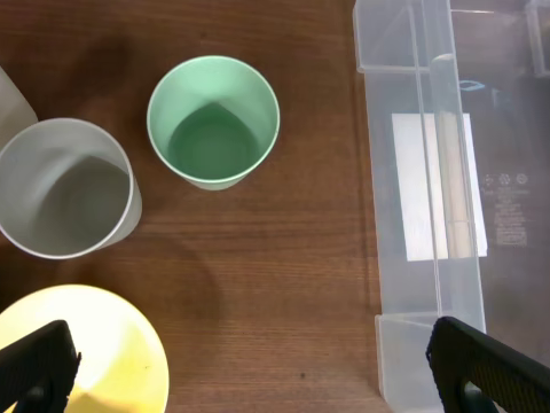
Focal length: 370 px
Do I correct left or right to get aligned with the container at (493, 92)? right
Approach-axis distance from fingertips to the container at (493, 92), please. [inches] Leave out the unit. 10.8
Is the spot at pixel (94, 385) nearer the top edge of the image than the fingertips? no
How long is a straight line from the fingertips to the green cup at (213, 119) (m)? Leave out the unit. 0.227
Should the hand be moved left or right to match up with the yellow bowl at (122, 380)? left
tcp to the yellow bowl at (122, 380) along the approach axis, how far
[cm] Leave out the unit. 11.5
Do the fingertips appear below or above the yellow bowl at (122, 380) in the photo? above
